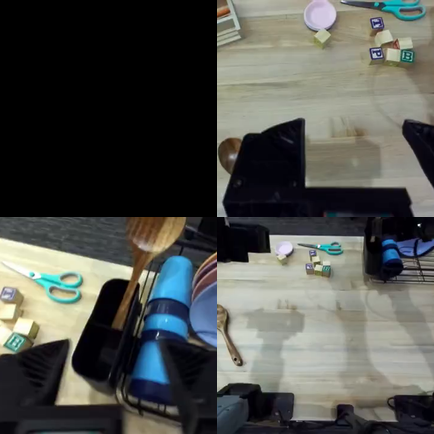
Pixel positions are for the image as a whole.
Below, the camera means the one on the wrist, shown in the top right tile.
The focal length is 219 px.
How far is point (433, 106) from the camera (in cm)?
49.8
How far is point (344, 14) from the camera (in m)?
0.563
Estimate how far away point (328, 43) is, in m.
0.545
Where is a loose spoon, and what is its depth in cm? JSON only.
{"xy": [229, 152], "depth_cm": 47.2}
